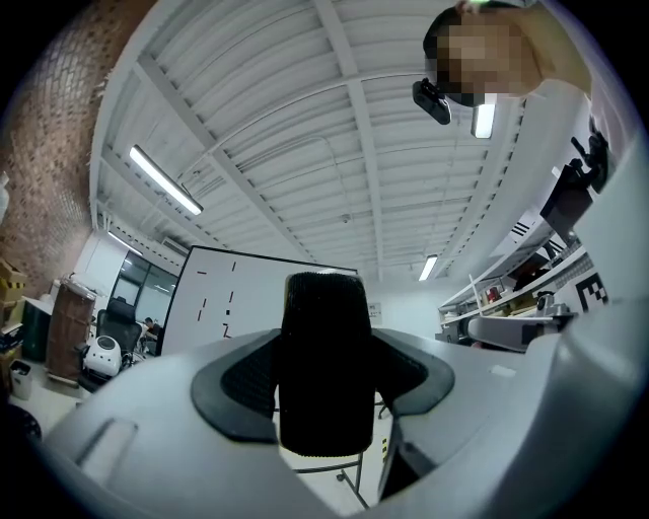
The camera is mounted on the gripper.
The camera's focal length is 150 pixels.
The distance between the camera and pixel (258, 192) comes out to 1.92 metres.
Of pixel (376, 206) and pixel (375, 305), the more distant from the viewpoint is pixel (375, 305).
Ranking pixel (317, 196) and pixel (370, 282) by depth, the farther comes out as pixel (370, 282).
Seen from the camera, pixel (409, 150) lies at a depth of 1.35 metres.
The estimated distance from pixel (409, 150) to pixel (370, 282) is 3.39 metres.
The camera sees pixel (451, 223) at a depth of 2.27 metres.
Pixel (317, 196) and pixel (376, 206) are 0.80 metres apart.
